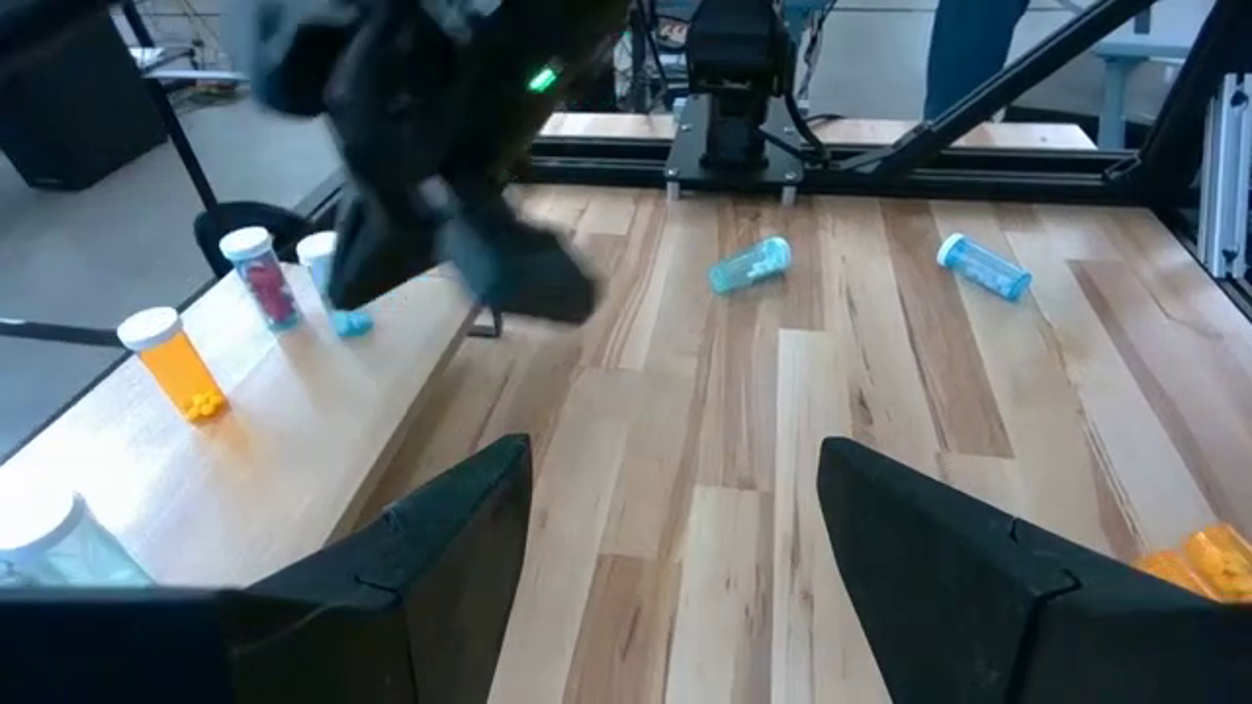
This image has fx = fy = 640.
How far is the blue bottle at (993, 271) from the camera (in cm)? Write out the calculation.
True size ≈ 6.6 cm
Endpoints: (944, 245), (1026, 289)
Size in pixels = sqrt((1026 - 944)^2 + (289 - 245)^2) = 93 px
Distance = focal length * true size / size in pixels = 640 * 6.6 / 93 = 45.4 cm
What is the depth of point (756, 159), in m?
0.591
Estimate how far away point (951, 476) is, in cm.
34.5
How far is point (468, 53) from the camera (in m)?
0.181
